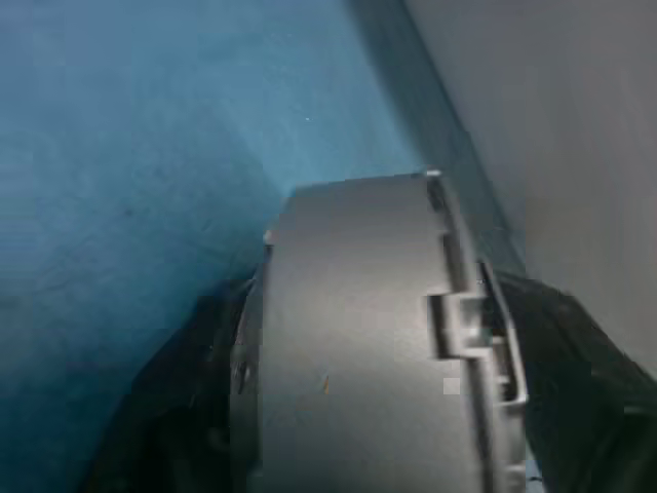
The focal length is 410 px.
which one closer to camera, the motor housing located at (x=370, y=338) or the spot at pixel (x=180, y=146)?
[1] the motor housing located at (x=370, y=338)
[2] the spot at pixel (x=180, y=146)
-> 1
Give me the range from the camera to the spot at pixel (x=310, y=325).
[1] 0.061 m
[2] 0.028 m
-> 1
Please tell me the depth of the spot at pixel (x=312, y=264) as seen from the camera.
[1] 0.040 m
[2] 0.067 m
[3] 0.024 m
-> 2
